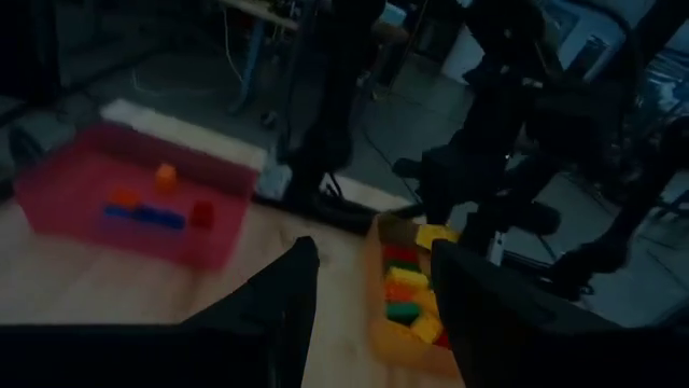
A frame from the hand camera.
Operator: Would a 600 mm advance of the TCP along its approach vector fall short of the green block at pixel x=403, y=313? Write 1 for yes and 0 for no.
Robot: 0
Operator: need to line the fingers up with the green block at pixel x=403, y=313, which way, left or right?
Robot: Right
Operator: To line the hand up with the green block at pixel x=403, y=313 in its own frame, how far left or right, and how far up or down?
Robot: Right: 70 mm, then down: 274 mm
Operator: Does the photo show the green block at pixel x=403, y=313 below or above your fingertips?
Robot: Below
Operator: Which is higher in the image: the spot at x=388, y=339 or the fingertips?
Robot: The fingertips
